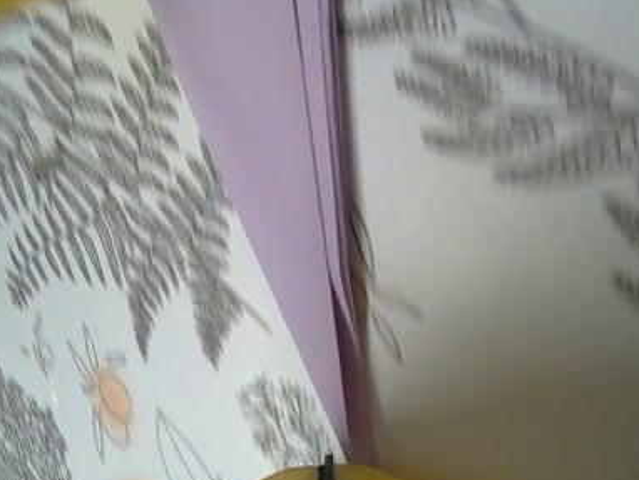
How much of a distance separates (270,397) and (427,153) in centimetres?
4.9

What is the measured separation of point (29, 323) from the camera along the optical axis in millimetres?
147

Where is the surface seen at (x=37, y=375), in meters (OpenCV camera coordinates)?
(-0.066, 0.032, 0.151)

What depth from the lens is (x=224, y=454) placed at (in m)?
0.115

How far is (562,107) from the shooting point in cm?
6.5

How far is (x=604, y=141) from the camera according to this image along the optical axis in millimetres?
64

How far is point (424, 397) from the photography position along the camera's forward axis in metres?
0.085

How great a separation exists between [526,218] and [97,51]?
0.075m

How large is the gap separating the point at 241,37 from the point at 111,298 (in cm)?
6.0

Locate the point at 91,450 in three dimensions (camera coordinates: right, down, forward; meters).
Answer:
(-0.051, 0.047, 0.145)

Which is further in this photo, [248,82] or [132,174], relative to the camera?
[132,174]

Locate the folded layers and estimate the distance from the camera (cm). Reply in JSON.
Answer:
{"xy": [263, 101], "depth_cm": 8.7}

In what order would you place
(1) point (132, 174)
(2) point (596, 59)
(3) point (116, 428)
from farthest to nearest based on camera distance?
(3) point (116, 428), (1) point (132, 174), (2) point (596, 59)

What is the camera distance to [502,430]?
0.260 ft

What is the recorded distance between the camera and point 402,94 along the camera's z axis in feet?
0.248

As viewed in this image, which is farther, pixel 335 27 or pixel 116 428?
pixel 116 428

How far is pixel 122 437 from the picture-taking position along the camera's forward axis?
5.33 inches

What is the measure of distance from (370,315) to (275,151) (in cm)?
2.5
